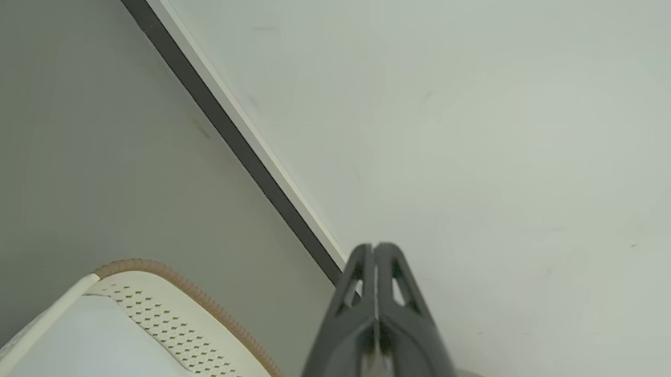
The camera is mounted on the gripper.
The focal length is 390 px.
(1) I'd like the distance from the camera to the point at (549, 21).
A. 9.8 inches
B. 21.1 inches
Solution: B
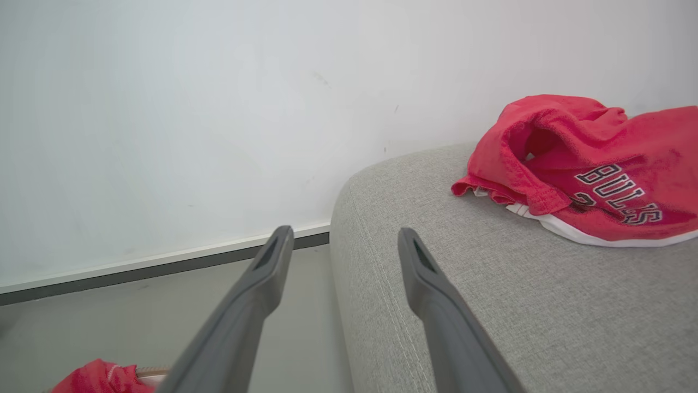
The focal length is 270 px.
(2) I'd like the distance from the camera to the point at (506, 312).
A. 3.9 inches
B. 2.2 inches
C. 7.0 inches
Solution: C
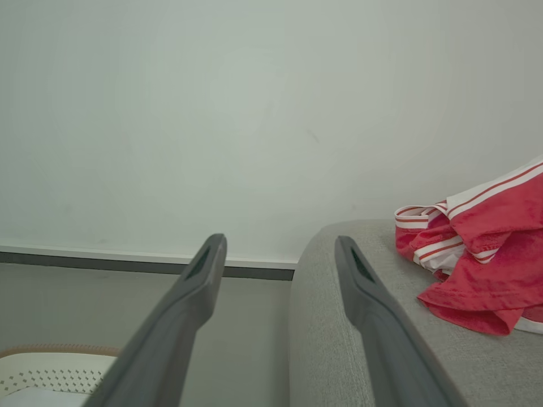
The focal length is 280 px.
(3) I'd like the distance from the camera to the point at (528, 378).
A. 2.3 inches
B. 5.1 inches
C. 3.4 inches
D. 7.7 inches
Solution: D
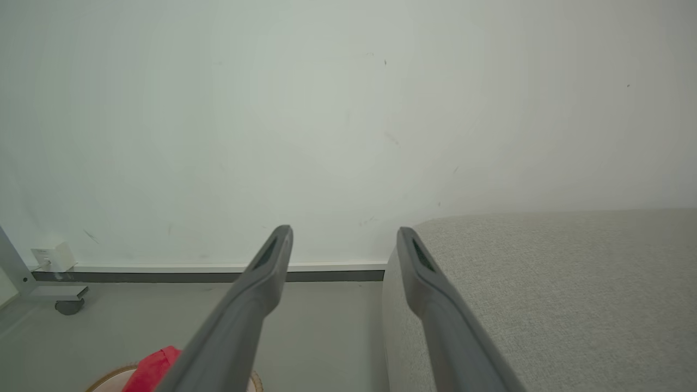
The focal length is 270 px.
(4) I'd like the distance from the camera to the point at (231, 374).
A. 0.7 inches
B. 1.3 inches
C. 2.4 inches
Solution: C
